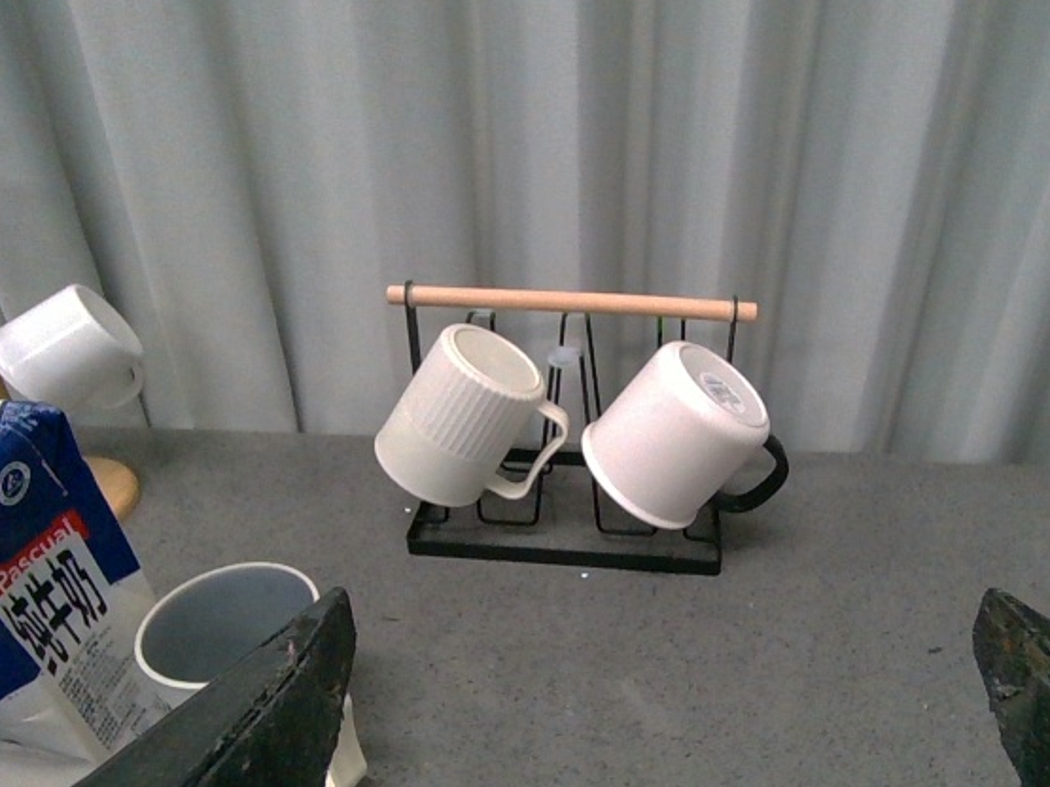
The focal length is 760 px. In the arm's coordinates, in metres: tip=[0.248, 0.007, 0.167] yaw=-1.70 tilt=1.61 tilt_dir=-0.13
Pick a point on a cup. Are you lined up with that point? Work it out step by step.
Cup: at (218, 629)
Where the gripper would land if it went straight down: below the image
Error right in the image ≈ -0.202 m
Error up in the image ≈ 0.217 m
Image right, in the arm's axes = (cos(yaw), sin(yaw)) = (cos(-1.70), sin(-1.70)) = (-0.129, -0.992)
Image up, in the arm's axes = (-sin(yaw), cos(yaw)) = (0.992, -0.129)
Move = error right × image right + error up × image up = -0.202 × (-0.129, -0.992) + 0.217 × (0.992, -0.129) = (0.241, 0.172) m
New position = tip + move = (0.248, 0.007) + (0.241, 0.172) = (0.489, 0.179) m
Length of the move = √(0.241² + 0.172²) = 0.296 m
Lined up (within 0.02 m)? 0.296 ≥ 0.02, so no
